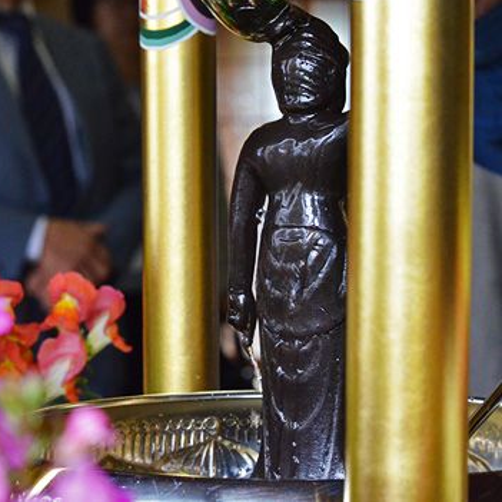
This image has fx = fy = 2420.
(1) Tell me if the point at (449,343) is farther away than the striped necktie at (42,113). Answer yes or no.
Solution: no
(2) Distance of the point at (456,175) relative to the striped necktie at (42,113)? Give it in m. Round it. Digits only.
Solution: 2.3
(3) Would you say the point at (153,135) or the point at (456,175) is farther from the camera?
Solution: point at (153,135)
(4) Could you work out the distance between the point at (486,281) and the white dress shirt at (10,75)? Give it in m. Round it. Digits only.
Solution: 1.3
